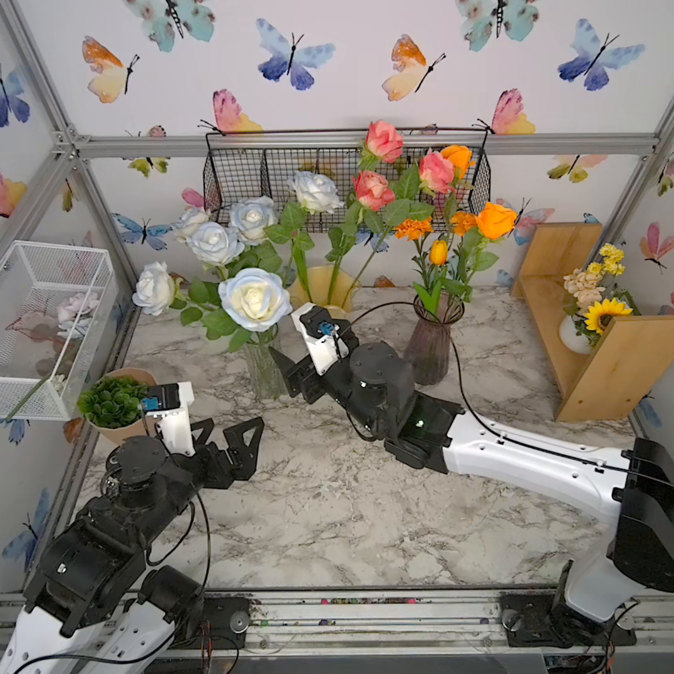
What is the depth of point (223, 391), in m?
1.038
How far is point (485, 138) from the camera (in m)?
0.926
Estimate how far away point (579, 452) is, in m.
0.481
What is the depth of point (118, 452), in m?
0.482
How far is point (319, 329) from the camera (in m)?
0.577
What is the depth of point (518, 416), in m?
0.997
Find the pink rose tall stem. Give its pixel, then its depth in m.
(384, 139), 0.810 m
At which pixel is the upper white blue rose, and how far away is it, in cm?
(156, 291), 71.8 cm
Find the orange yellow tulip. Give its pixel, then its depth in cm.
(440, 252), 86.1 cm
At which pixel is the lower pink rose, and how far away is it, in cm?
(436, 169), 78.1 cm
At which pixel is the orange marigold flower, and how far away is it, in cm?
(412, 230), 84.8 cm
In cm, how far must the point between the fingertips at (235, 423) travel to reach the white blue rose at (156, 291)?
23.5
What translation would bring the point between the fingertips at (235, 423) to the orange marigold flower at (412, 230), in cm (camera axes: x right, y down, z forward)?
28.1, -31.3, 17.0
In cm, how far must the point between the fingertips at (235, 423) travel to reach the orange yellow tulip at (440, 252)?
47.0
